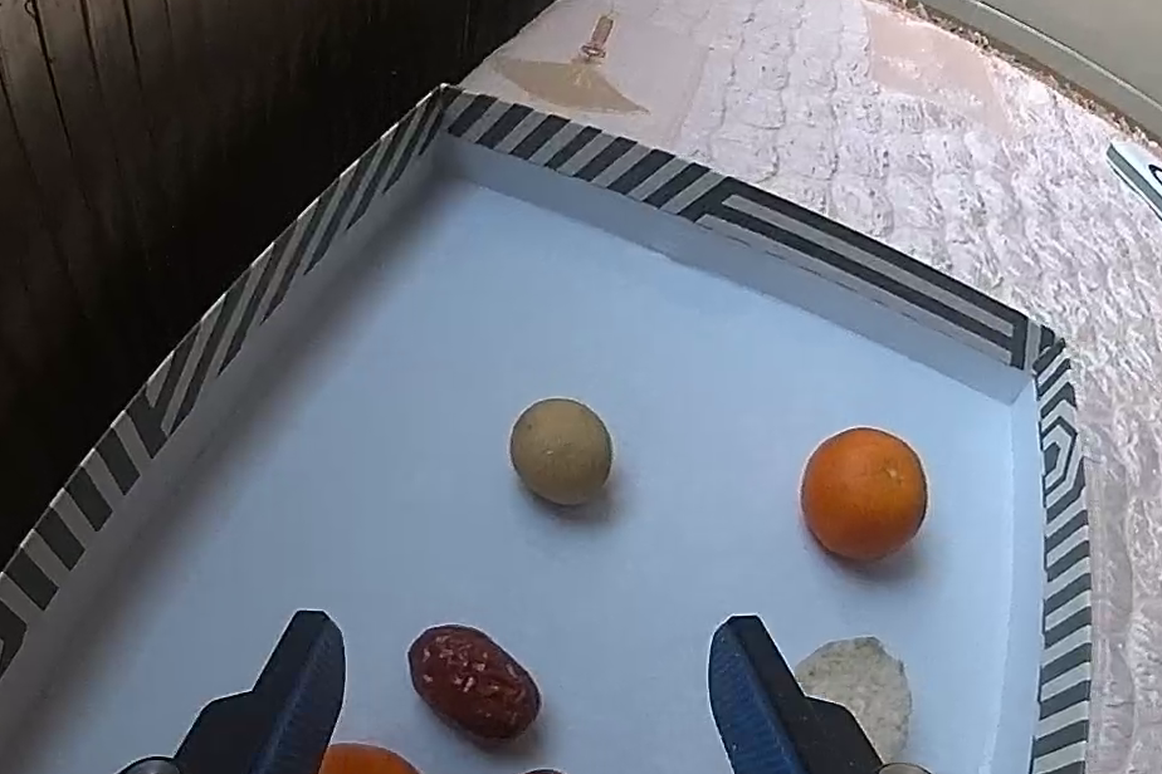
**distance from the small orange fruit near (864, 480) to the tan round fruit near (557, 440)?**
roughly 7.5cm

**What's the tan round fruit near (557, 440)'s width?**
About 2.5cm across.

